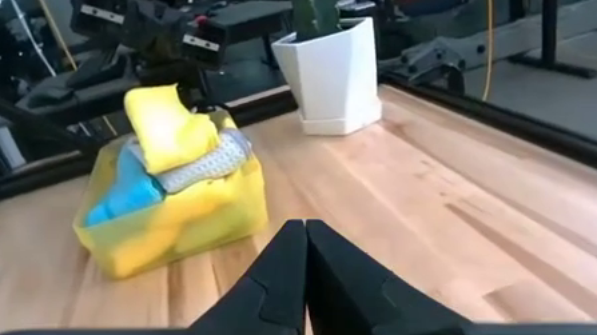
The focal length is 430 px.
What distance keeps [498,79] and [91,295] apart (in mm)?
3517

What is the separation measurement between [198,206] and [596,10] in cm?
496.3

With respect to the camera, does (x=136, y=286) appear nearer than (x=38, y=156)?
Yes

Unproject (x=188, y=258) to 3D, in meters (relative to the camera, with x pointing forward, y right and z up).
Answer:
(0.428, -0.110, -0.091)

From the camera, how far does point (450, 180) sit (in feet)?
1.51

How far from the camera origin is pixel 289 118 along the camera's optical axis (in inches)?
29.68

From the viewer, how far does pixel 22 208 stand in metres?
0.64

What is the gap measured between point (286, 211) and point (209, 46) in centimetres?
25.5

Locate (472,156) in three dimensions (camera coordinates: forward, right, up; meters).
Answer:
(0.498, 0.192, 0.012)

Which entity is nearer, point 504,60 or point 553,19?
point 553,19

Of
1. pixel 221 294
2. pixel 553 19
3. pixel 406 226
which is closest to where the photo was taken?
pixel 221 294

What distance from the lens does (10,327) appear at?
0.38 meters

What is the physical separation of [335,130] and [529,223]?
30.8 centimetres

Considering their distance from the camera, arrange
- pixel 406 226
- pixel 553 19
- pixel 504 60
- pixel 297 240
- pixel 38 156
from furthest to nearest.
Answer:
pixel 504 60 > pixel 553 19 > pixel 38 156 > pixel 406 226 > pixel 297 240

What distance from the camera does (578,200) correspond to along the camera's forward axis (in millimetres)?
390

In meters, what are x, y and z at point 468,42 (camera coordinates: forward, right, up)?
(3.971, 1.505, 1.121)

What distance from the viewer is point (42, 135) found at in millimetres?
675

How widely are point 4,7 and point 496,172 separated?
12.819ft

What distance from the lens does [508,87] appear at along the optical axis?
320.1 cm

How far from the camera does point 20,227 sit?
0.58 metres

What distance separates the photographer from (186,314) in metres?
0.36

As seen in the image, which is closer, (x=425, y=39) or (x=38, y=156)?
(x=38, y=156)

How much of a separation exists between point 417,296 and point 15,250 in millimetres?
592
